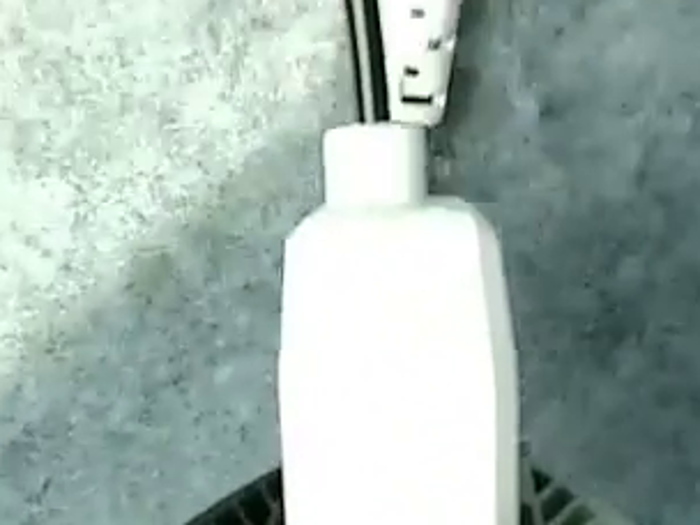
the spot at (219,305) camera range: 15.6 centimeters.
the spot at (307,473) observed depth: 10.7 centimeters.
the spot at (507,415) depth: 10.6 centimeters.
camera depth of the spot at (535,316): 15.4 centimeters.
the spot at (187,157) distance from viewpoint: 14.7 centimeters.
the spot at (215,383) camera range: 16.1 centimeters.
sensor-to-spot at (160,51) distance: 14.2 centimeters.
